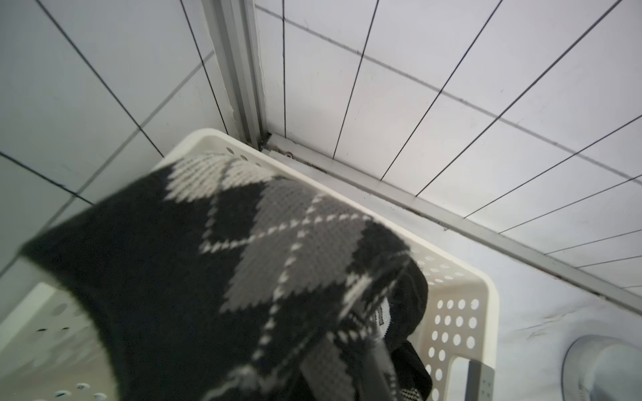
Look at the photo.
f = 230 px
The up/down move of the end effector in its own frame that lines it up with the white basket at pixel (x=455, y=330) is 10.0 centimetres down.
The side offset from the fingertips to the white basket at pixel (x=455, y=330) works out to 11.1 centimetres right.
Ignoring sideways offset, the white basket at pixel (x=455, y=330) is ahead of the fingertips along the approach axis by 6.9 centimetres.
